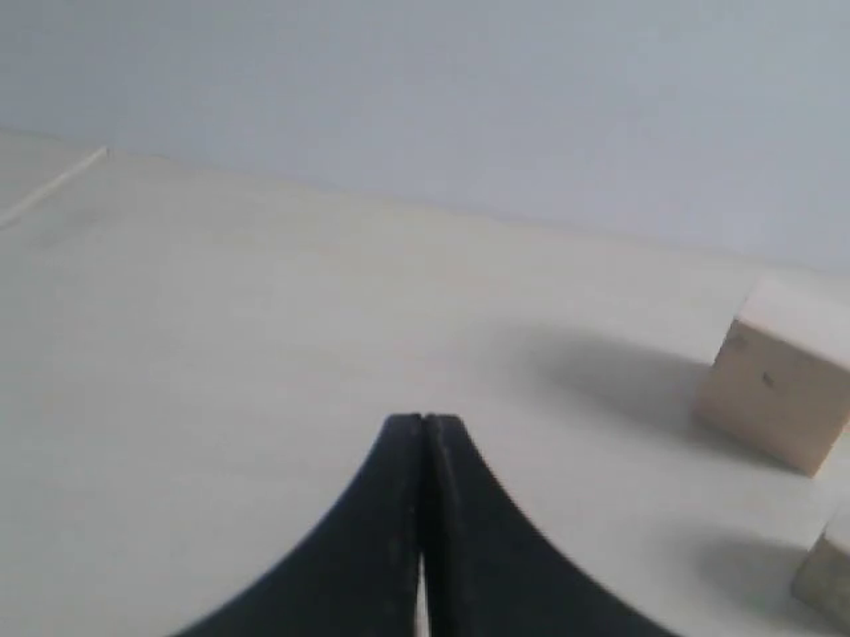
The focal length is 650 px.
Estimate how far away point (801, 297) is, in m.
0.450
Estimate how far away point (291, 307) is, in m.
0.497
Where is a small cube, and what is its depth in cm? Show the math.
Position in the image: (774, 390)
Endpoints: (753, 446), (826, 300)
Size in the image = √((826 − 753)² + (446 − 300)²) = 163 px
Physical size ≈ 11.1 cm
Distance from the camera = focal length × physical size ÷ size in the image = 650 × 11.1 ÷ 163 = 44.3 cm
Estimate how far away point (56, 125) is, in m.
0.681
